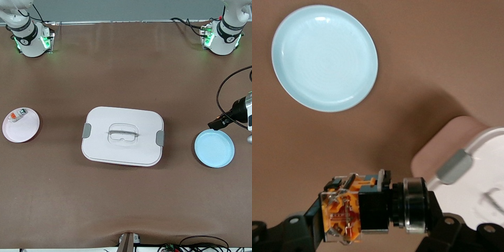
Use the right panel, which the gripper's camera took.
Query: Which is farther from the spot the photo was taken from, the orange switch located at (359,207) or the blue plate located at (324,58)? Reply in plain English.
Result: The blue plate, I'd say.
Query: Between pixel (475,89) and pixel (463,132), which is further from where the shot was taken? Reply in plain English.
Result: Pixel (475,89) lies farther out.
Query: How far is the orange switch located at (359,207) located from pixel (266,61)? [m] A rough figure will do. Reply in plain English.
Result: I'd say 0.37 m.
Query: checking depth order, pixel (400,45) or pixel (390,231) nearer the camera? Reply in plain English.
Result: Should be pixel (400,45).
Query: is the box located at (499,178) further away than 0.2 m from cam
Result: Yes
